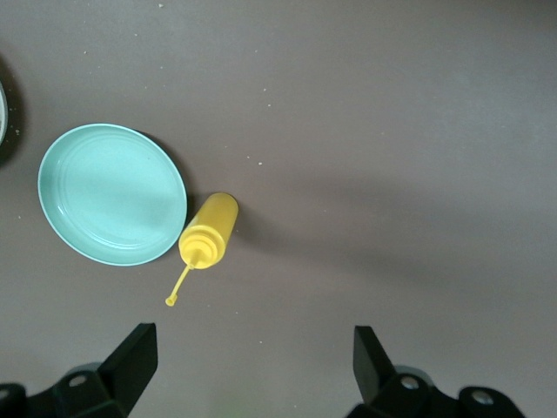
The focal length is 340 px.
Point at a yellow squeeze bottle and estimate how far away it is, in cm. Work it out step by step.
Pixel: (204, 239)
Edges: (178, 243), (221, 258)
Size in the image = √((221 − 178)² + (258 − 243)²) = 46 px
Actual size ≈ 4.7 cm
Distance = focal length × actual size ÷ size in the image = 340 × 4.7 ÷ 46 = 34.7 cm
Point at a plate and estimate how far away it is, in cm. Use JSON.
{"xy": [113, 191], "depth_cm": 46.9}
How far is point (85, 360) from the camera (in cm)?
56.4
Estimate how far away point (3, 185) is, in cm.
47.1
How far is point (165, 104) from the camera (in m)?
0.437
